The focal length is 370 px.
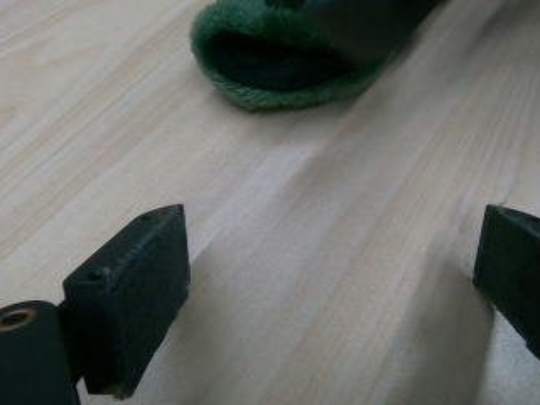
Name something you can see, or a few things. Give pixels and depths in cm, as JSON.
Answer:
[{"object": "garment", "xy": [280, 68], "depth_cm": 12.5}]

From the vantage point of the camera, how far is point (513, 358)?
3.53 inches

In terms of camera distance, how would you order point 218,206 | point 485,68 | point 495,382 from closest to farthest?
1. point 495,382
2. point 218,206
3. point 485,68

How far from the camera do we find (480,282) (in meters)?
0.09

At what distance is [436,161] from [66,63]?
0.15m

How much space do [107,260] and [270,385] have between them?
5.3 cm

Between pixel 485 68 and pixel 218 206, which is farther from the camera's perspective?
pixel 485 68

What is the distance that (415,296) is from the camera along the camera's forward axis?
0.325ft

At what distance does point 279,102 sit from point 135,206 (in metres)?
0.06

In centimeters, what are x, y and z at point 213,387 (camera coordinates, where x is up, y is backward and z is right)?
(-4.6, -9.3, -1.4)

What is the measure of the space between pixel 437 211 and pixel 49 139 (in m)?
0.13

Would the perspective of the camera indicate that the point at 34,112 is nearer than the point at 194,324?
No

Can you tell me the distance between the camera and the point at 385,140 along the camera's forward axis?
0.408ft

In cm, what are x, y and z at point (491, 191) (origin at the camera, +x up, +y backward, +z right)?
(0.4, -11.2, 7.2)

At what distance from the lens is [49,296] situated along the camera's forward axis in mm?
107

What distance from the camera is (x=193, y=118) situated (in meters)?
0.13

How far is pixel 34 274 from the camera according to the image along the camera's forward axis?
0.11 meters

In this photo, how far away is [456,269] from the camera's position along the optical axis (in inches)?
4.00
